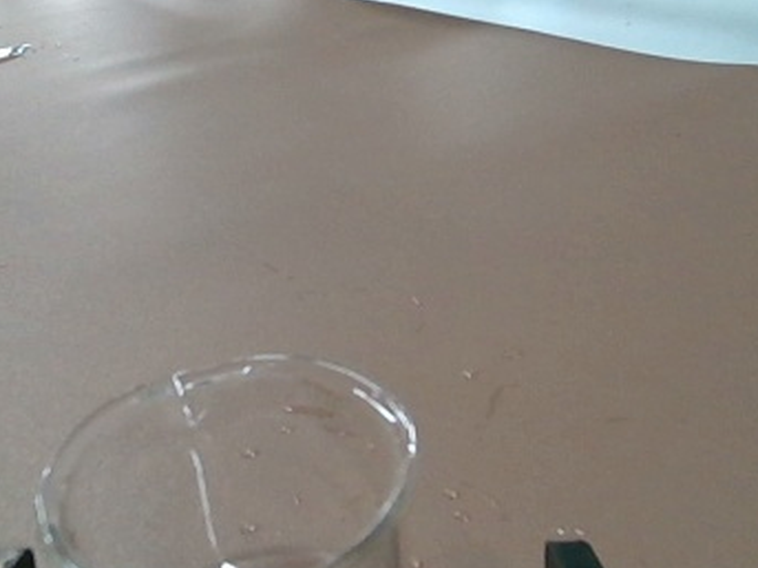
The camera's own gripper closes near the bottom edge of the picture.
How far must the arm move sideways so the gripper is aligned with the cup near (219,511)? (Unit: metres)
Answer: 0.017 metres left.
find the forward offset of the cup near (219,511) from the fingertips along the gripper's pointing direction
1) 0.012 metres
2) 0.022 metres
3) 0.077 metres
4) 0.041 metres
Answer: 2) 0.022 metres
